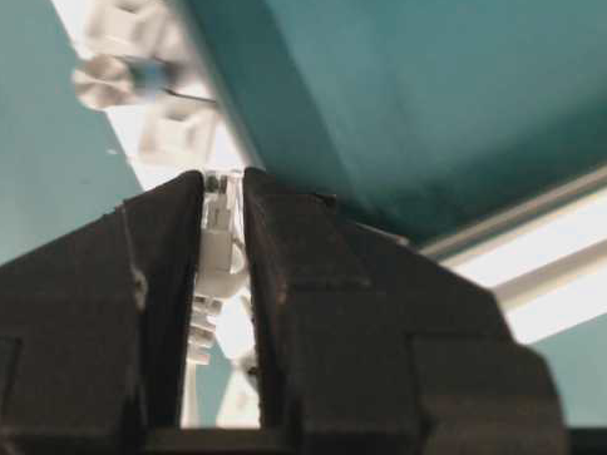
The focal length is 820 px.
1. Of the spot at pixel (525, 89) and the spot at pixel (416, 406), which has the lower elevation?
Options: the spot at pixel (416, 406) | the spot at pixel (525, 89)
the spot at pixel (525, 89)
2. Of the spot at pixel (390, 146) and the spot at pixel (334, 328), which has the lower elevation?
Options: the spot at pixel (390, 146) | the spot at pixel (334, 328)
the spot at pixel (390, 146)
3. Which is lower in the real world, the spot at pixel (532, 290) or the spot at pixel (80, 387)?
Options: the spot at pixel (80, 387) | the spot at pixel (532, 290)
the spot at pixel (532, 290)
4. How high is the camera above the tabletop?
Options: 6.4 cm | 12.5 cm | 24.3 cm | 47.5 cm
24.3 cm
